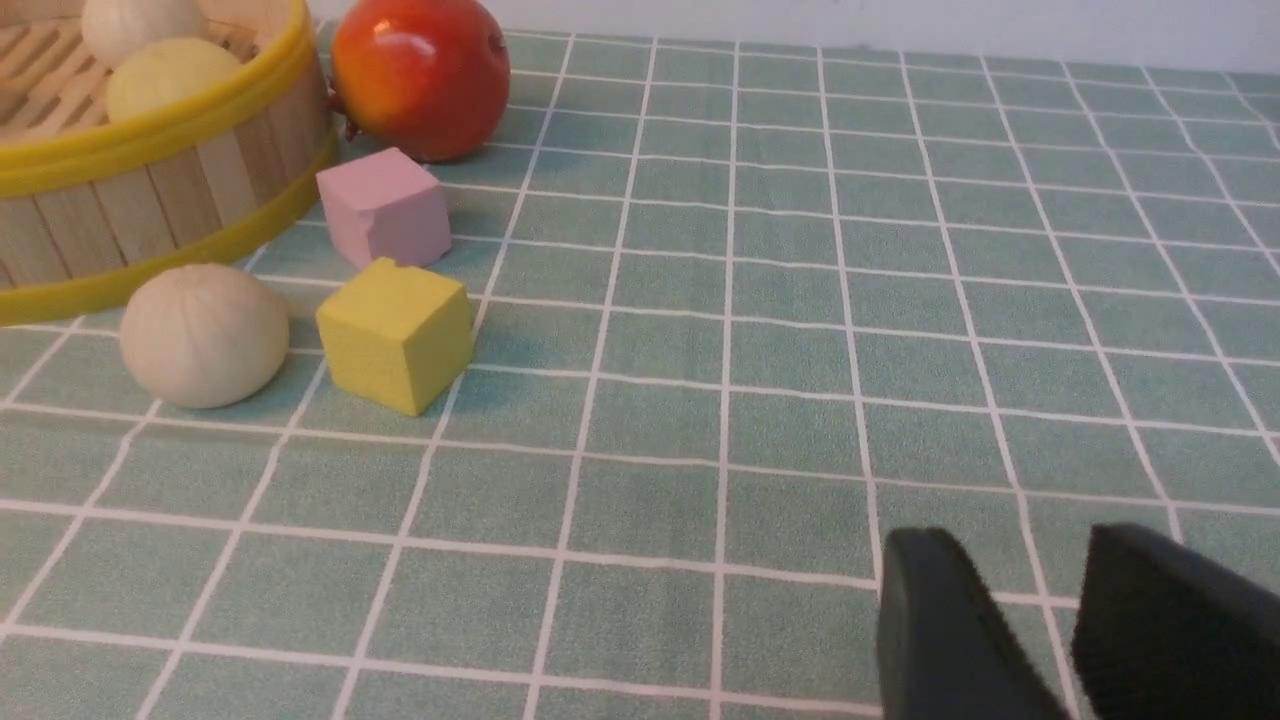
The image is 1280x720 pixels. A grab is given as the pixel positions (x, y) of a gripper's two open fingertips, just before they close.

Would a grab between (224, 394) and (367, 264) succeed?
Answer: No

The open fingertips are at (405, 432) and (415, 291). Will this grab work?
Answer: Yes

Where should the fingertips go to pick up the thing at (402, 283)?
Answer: [[355, 441], [483, 300]]

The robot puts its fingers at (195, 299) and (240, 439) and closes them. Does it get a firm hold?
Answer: Yes

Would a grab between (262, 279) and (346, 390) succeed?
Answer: No

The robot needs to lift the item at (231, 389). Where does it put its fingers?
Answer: [[87, 391], [333, 323]]

